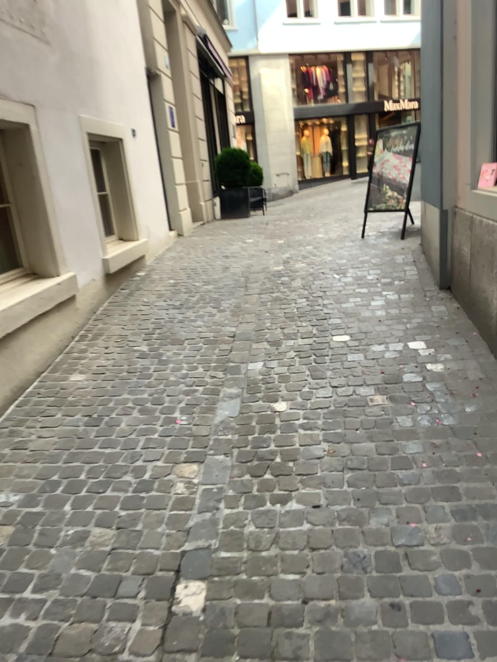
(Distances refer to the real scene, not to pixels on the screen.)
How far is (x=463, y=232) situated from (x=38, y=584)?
3127mm

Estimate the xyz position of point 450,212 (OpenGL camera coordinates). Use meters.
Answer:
(1.45, 0.80, -3.89)

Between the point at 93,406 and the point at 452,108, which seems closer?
the point at 93,406

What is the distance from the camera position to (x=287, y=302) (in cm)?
430

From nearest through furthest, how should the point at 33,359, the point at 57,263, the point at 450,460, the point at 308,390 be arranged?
the point at 450,460
the point at 308,390
the point at 33,359
the point at 57,263

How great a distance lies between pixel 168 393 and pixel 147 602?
55.4 inches

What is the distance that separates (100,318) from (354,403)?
2.35 meters

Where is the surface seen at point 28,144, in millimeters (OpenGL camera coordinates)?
(-1506, 1232, -3760)

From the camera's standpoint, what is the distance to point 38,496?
228 cm

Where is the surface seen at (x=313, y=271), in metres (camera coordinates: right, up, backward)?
(0.60, 0.48, -4.97)

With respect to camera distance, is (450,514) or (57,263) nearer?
(450,514)

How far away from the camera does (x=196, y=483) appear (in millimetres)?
2293

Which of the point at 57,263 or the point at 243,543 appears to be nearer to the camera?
the point at 243,543

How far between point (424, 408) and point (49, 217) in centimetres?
282

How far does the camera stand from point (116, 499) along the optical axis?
2.23m

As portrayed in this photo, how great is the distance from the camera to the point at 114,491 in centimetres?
228

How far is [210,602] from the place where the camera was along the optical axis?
1719mm

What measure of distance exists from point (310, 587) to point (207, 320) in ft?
8.44

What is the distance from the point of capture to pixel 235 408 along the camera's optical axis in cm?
283

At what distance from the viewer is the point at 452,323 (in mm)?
3506

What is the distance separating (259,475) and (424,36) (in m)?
3.61

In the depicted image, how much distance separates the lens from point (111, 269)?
4.94 meters

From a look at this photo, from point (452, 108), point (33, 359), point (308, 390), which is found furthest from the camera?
point (452, 108)
